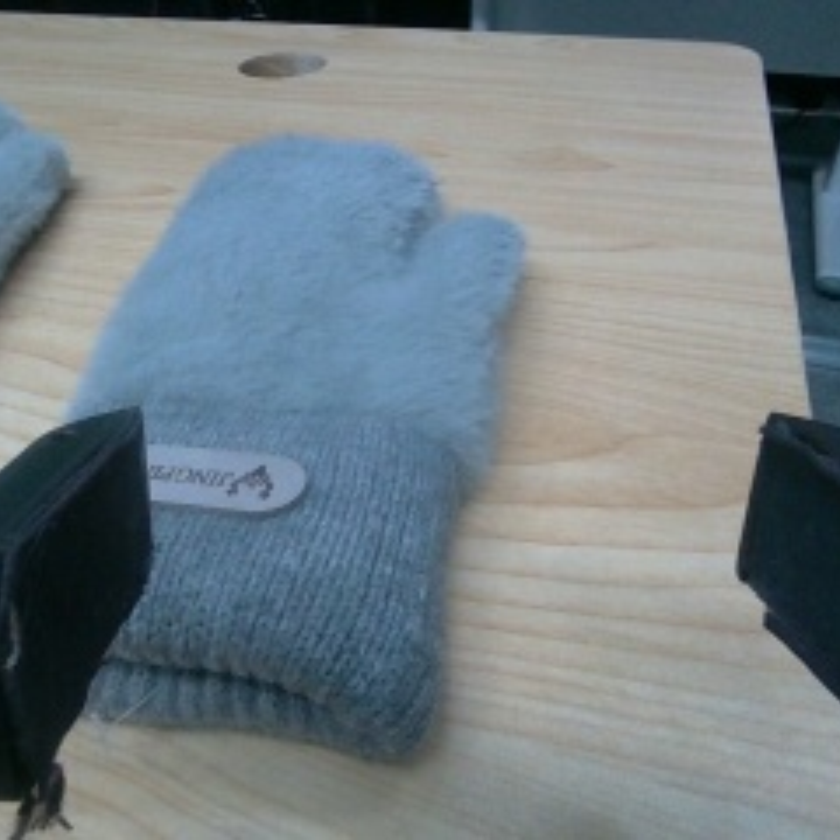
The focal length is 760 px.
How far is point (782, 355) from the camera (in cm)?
20.7
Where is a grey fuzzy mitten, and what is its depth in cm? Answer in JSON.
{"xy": [302, 341], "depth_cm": 17.3}
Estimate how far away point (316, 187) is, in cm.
23.1
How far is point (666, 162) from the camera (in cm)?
30.4
